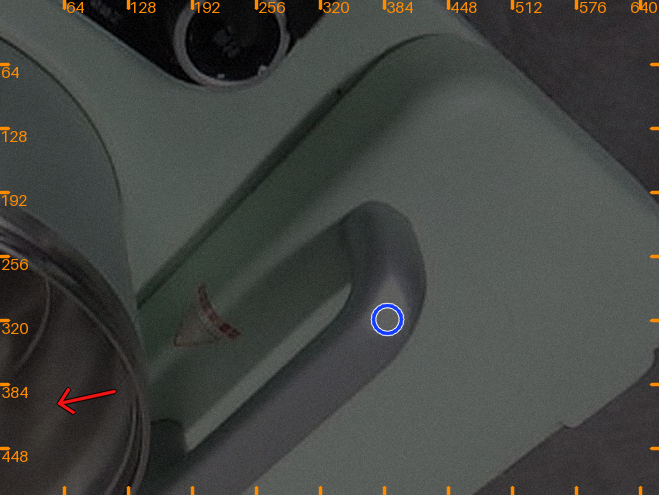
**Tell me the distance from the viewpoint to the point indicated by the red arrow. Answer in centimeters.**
approximately 26.2 cm

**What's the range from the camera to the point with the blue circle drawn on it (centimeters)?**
approximately 25.8 cm

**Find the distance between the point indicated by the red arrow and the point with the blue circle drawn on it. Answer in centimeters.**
approximately 9.9 cm

